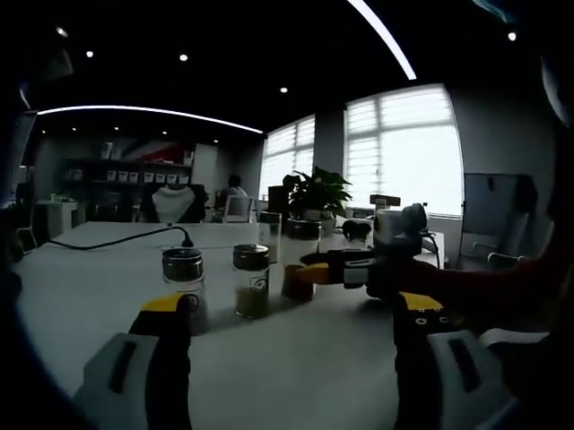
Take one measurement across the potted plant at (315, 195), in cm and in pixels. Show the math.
Physical size ≈ 39.2 cm
Edge pixels: (284, 177), (345, 212)
Apparent size = √((345 - 284)² + (212 - 177)²) = 70 px
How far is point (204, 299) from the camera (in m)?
0.166
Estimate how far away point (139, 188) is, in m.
3.464
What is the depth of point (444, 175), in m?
1.616
